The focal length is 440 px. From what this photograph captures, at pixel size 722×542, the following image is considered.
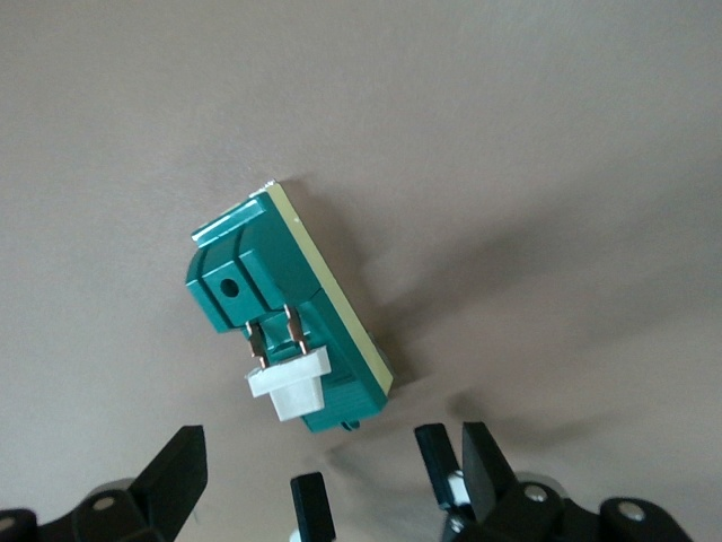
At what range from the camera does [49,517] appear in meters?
0.37

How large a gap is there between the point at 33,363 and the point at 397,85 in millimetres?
312

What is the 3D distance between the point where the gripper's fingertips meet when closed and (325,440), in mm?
112

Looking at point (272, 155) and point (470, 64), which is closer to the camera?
point (470, 64)

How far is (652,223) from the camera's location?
0.18 m

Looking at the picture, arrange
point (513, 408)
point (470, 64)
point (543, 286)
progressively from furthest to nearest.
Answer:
point (513, 408) → point (543, 286) → point (470, 64)

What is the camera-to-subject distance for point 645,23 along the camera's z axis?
0.513ft

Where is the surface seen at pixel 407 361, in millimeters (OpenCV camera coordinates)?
(23, 47, 231)

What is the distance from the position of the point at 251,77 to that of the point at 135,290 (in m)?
0.14

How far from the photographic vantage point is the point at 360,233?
0.21m

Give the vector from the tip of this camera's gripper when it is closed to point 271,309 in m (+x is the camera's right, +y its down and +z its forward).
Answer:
(-0.029, -0.044, 0.023)

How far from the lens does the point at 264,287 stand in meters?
0.18

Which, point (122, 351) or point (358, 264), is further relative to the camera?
point (122, 351)

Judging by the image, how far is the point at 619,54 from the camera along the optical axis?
0.16 meters

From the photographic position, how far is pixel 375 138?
0.20 m

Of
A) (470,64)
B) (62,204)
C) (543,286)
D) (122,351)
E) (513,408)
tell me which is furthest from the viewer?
(122,351)

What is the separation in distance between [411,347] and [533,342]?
0.06 meters

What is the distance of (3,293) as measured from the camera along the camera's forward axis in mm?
289

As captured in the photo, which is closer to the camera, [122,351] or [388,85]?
[388,85]

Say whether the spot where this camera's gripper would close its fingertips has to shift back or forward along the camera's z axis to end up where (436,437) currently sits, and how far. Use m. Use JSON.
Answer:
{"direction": "forward", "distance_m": 0.050}

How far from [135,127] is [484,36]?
173 mm

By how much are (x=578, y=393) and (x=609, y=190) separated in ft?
0.33

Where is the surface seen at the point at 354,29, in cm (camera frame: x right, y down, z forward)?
(-0.4, -10.1, 18.1)

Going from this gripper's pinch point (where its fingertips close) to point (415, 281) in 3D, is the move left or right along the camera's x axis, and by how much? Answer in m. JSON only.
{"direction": "right", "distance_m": 0.036}

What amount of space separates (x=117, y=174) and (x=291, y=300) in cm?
13.0

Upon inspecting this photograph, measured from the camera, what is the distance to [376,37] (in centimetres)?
18.0

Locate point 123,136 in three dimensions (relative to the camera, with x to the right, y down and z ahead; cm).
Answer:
(-12.5, -7.1, 22.5)
